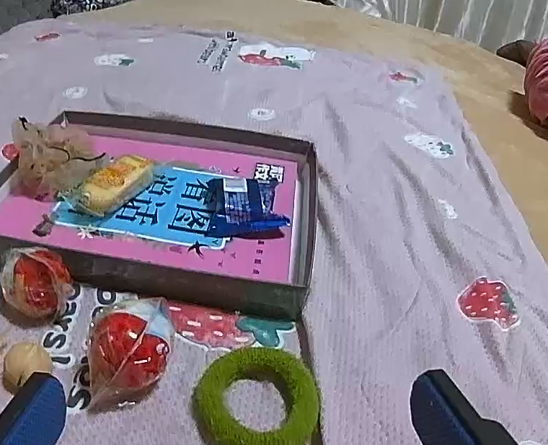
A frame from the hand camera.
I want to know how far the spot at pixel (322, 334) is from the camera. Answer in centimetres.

31.5 centimetres.

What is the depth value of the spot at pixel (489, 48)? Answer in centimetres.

248.0 centimetres.

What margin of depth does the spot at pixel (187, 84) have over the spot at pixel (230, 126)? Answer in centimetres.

8.8 centimetres.

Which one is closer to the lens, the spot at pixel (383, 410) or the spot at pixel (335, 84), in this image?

The spot at pixel (383, 410).

